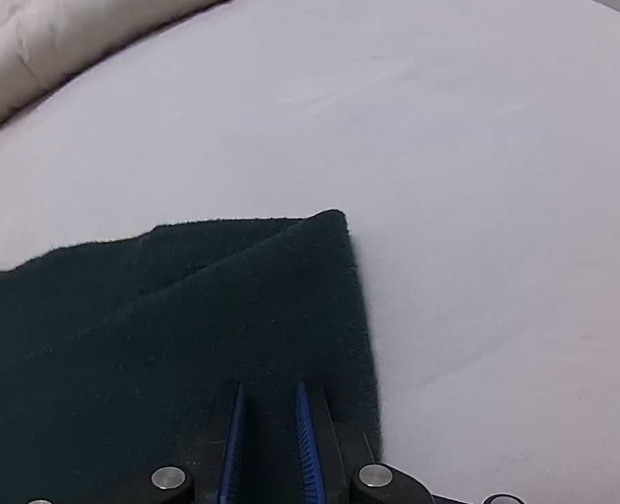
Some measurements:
Along the camera's viewing axis, the surface at (x=142, y=195) is 0.220 m out.
Judging by eye, the surface at (x=140, y=43) is 0.451 m from the camera.
A straight line from the surface at (x=142, y=195) to the surface at (x=344, y=211) would be 0.118 m long.
The estimated depth of the surface at (x=405, y=271) from the camera is 0.143 m.
From the viewpoint, the surface at (x=344, y=211) is farther than the surface at (x=567, y=397) by approximately 0.068 m.
From where the picture was taken, the surface at (x=291, y=325) is about 0.140 m away.
The camera sees the surface at (x=135, y=46) at a depth of 0.451 m.
